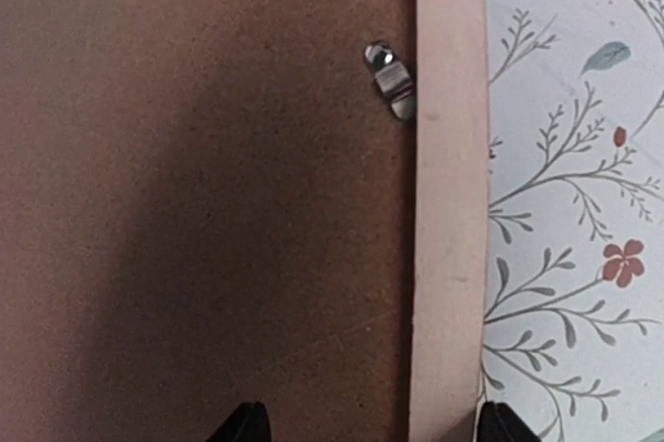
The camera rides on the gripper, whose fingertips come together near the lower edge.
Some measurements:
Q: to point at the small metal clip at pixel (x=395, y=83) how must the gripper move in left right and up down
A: 0.6 cm to the right and 6.4 cm up in the gripper's own frame.
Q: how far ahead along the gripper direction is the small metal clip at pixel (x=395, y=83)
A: It's 7.0 cm.
